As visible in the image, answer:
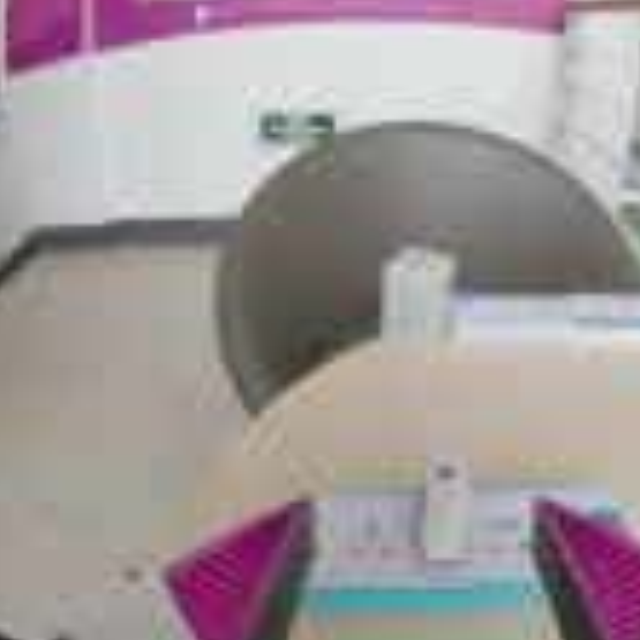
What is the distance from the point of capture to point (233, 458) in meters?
0.325

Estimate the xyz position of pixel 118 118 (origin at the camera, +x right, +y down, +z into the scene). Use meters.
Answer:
(-1.058, -0.979, 2.238)

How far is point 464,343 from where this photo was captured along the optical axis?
413 millimetres

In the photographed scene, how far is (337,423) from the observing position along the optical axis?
0.346 meters

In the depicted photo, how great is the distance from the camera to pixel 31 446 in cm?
139.0

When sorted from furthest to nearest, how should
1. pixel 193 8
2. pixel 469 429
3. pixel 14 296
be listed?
pixel 14 296 > pixel 193 8 > pixel 469 429

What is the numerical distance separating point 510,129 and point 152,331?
1.691 m

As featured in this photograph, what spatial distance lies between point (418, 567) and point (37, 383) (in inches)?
72.09

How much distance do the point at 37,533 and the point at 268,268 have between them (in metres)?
0.992

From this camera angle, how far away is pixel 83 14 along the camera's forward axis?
1.928 meters

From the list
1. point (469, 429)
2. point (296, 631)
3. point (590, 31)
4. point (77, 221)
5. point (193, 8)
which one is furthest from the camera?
point (77, 221)

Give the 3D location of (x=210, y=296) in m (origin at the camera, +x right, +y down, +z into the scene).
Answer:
(-0.465, -0.095, 2.087)

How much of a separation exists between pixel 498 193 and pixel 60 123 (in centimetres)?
234.6

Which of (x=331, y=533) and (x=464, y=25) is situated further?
(x=464, y=25)

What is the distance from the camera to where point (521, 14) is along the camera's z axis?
1.678 metres

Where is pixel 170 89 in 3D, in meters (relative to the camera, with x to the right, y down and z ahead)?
(-0.752, -1.057, 2.125)

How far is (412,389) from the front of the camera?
1.211ft

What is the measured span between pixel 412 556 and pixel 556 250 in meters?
0.876

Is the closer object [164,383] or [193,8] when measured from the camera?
[164,383]

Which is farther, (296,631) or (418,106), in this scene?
(418,106)

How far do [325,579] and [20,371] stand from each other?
193.0 centimetres

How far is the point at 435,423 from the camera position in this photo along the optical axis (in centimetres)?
33.5

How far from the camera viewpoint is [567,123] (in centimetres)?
169.3
